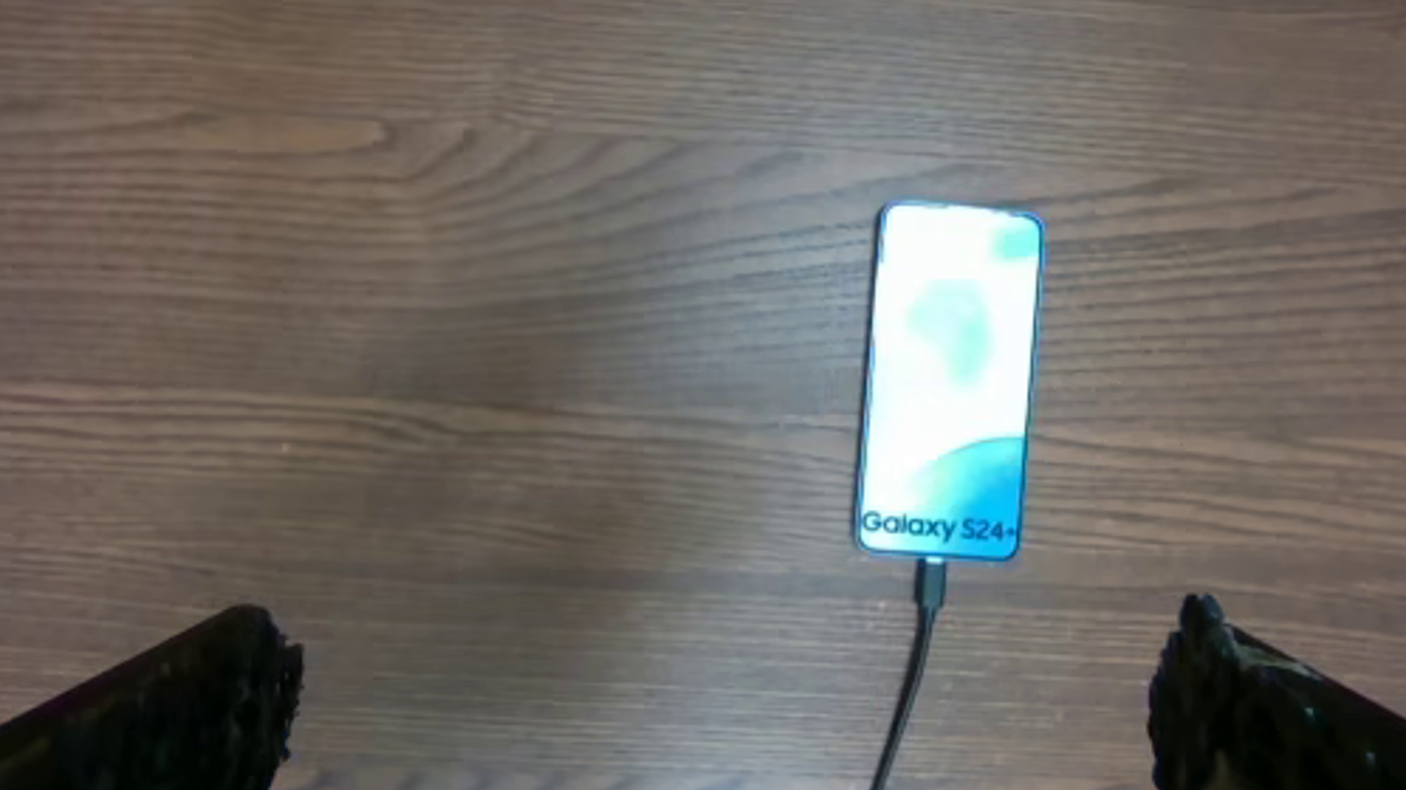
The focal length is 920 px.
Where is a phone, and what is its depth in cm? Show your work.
Location: (955, 275)
Edge pixels: (936, 557), (964, 205)
Apparent size = √((964 − 936)² + (557 − 205)²) = 353 px
Actual size ≈ 15.8 cm
Depth = focal length × actual size ÷ apparent size = 920 × 15.8 ÷ 353 = 41.2 cm
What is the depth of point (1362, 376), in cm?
43.5
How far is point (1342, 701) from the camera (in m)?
0.073
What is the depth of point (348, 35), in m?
0.405
